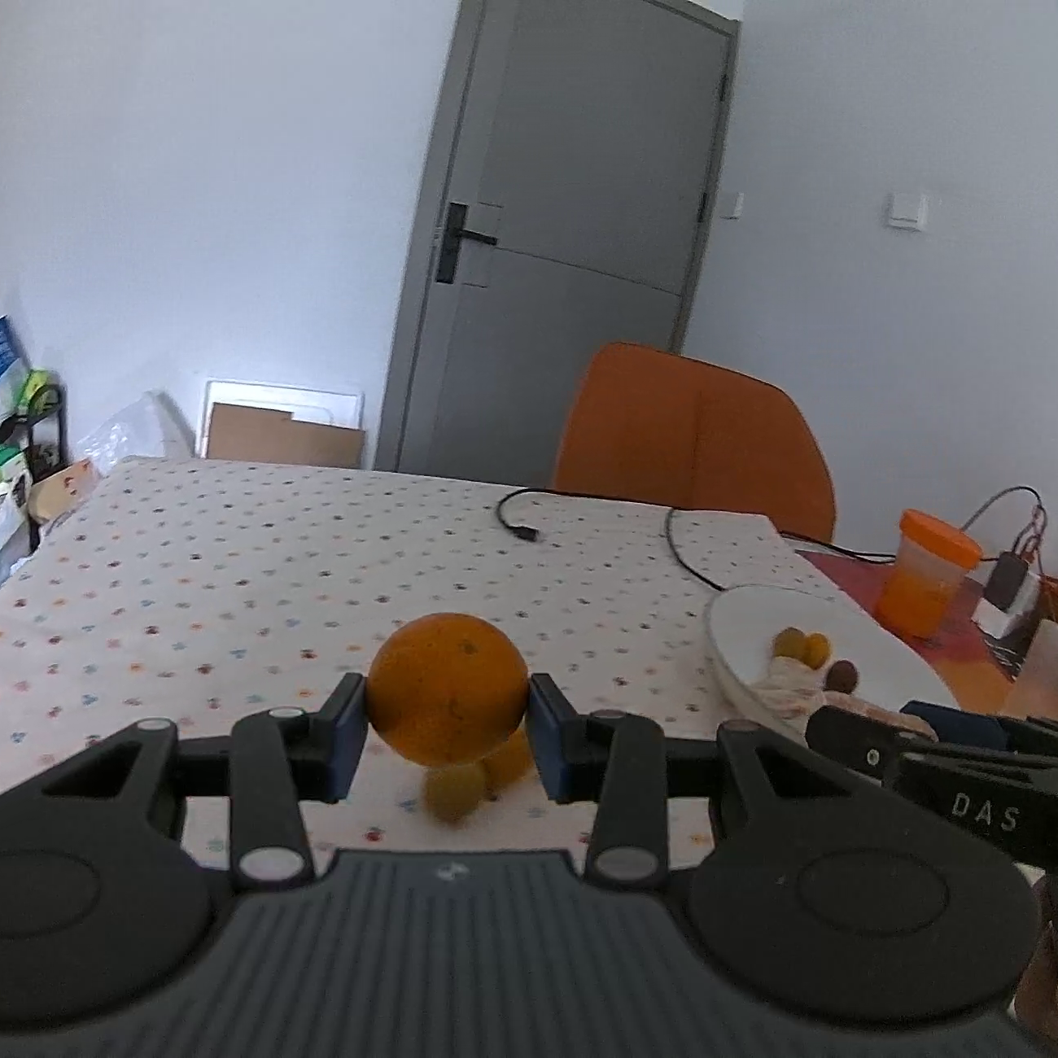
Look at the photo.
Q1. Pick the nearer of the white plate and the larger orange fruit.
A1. The larger orange fruit.

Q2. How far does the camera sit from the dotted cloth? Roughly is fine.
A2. About 13 inches.

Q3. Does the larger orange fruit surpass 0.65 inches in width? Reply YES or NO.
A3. YES.

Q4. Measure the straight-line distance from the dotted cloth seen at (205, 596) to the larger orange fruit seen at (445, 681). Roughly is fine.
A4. About 10 inches.

